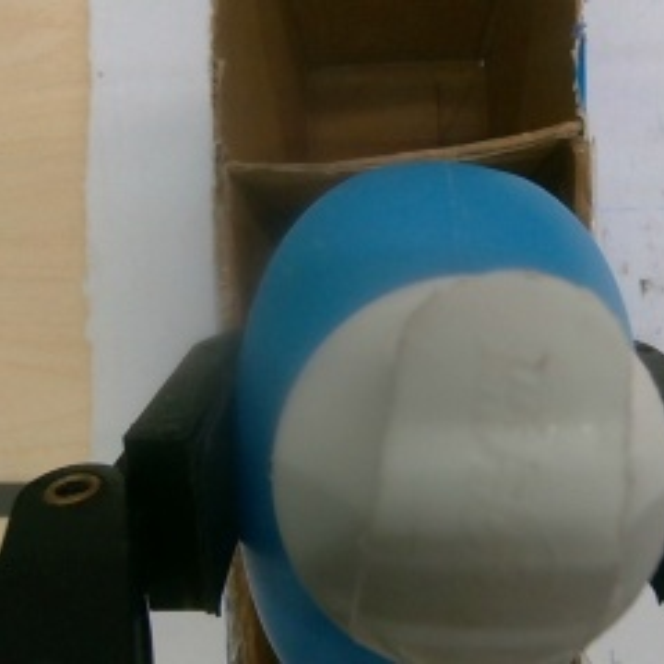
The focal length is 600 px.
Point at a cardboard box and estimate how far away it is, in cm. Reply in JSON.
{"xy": [361, 84], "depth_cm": 32.0}
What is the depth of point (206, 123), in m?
0.33
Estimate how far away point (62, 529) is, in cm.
6.4
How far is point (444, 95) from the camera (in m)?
0.32
